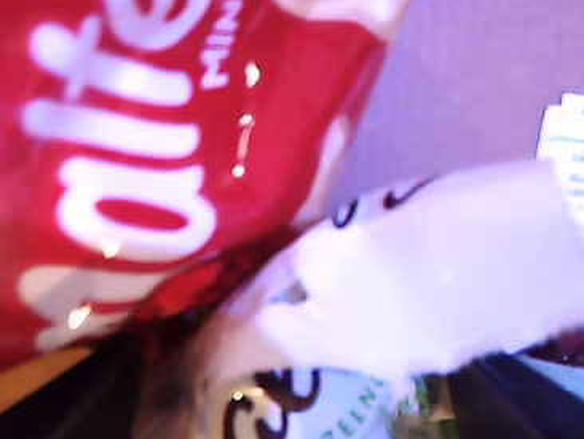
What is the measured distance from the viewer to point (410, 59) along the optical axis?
6.20 inches

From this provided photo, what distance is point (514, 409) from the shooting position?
103mm

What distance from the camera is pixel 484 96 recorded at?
160 mm

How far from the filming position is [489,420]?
112 mm

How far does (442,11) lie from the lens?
157 mm
